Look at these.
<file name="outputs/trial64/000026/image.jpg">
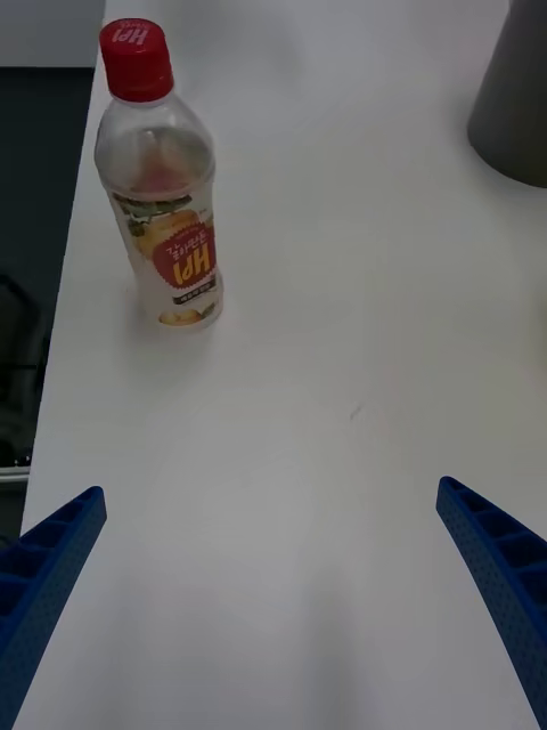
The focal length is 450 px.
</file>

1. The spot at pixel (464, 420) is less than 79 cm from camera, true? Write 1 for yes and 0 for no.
1
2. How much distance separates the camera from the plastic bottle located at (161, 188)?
About 24.1 cm.
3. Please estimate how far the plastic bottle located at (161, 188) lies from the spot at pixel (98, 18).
Around 182.2 cm, point to point.
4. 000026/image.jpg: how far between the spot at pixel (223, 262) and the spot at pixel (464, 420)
Somewhere around 24.3 cm.
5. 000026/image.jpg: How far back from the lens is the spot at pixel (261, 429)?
Somewhere near 33.7 cm.
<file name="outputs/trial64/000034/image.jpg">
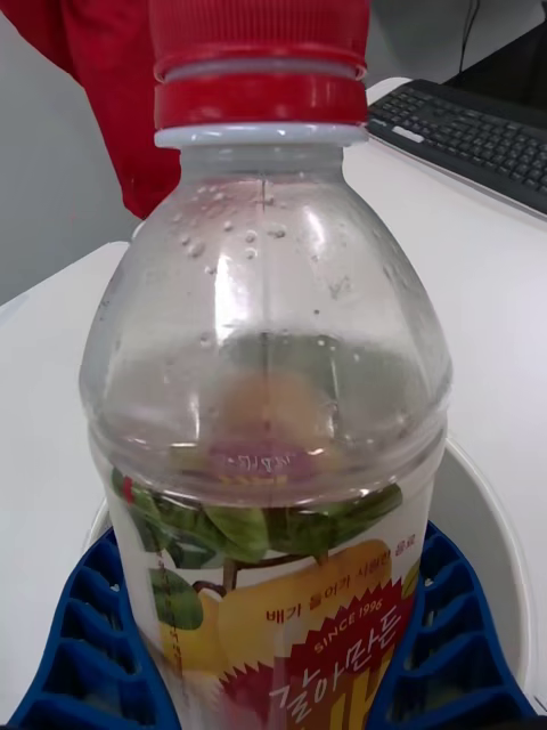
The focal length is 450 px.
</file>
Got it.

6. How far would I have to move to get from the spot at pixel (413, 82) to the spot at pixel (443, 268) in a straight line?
Straight line: 47.5 cm.
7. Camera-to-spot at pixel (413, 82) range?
Looks like 82.5 cm.
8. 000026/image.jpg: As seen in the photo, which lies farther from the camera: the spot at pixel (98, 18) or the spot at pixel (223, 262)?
Looks like the spot at pixel (98, 18).
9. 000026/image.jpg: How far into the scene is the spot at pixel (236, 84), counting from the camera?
I'd estimate 52.7 cm.
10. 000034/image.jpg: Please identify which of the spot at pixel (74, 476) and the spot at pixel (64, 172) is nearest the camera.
The spot at pixel (74, 476) is the nearer one.
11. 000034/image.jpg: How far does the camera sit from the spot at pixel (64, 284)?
67.8 cm, roughly.
